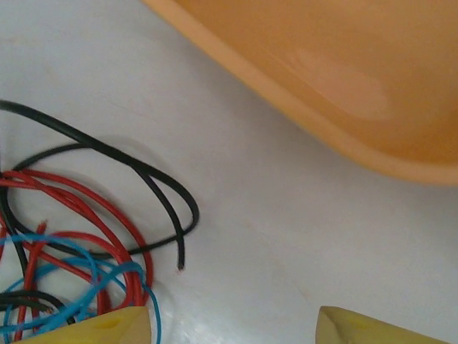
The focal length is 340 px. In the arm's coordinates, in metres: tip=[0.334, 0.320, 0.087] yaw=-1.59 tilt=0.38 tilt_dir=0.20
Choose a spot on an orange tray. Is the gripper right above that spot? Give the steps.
Orange tray: pixel (395, 81)
Going straight down, the gripper lands at: (245, 259)
Gap right in the image ≈ 0.064 m
Gap up in the image ≈ 0.081 m
Image right, in the arm's axes = (cos(yaw), sin(yaw)) = (cos(-1.59), sin(-1.59)) = (-0.019, -1.000)
Image up, in the arm's axes = (-sin(yaw), cos(yaw)) = (1.000, -0.019)
Move = gap right × image right + gap up × image up = 0.064 × (-0.019, -1.000) + 0.081 × (1.000, -0.019) = (0.080, -0.066) m
Goal = tip + move = (0.334, 0.320) + (0.080, -0.066) = (0.414, 0.254) m
Length of the move = √(0.080² + (-0.066)²) = 0.104 m
Lined up (within 0.02 m)? 0.104 ≥ 0.02, so no
